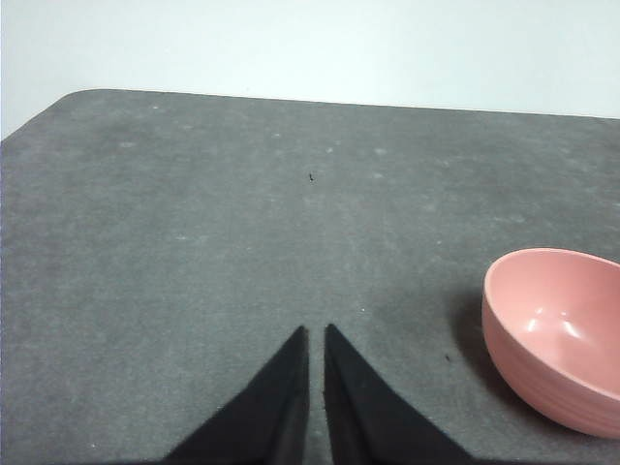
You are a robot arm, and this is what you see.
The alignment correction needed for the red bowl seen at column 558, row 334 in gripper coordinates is 0.16 m to the right and 0.09 m down.
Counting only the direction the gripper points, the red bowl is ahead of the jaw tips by 0.14 m.
